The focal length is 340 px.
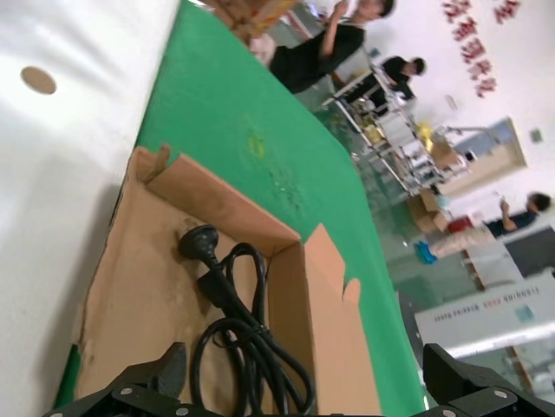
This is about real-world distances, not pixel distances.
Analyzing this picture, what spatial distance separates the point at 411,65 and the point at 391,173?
1625 mm

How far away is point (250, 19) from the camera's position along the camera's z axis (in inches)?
61.92

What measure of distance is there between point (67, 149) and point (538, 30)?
20.982 ft

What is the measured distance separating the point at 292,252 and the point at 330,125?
13.100 feet

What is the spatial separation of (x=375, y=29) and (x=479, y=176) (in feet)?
10.39

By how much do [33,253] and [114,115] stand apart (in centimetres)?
16.6

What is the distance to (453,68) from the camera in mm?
5125

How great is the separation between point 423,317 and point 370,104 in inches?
126.09

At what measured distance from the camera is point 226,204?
336 millimetres

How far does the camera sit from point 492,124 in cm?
551.3

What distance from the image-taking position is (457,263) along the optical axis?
239.83 inches

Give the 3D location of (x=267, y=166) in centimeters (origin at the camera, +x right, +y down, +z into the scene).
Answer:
(-1.9, -6.9, 53.2)

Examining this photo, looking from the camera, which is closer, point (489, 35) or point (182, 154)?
point (182, 154)

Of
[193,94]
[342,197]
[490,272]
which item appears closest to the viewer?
[193,94]

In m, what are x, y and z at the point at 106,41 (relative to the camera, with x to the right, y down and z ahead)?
(-0.194, -0.189, 0.376)

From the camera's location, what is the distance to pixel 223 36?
62.7 centimetres

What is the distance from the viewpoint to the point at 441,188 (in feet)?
20.30

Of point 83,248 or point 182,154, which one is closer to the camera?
point 83,248

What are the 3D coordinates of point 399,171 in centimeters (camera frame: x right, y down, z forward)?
(190.3, -61.8, 538.4)

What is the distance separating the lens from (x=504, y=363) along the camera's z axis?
4.73 metres

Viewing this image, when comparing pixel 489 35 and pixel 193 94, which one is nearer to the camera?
pixel 193 94

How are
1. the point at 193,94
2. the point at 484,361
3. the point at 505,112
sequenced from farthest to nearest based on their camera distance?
the point at 505,112
the point at 484,361
the point at 193,94

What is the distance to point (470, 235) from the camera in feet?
15.49
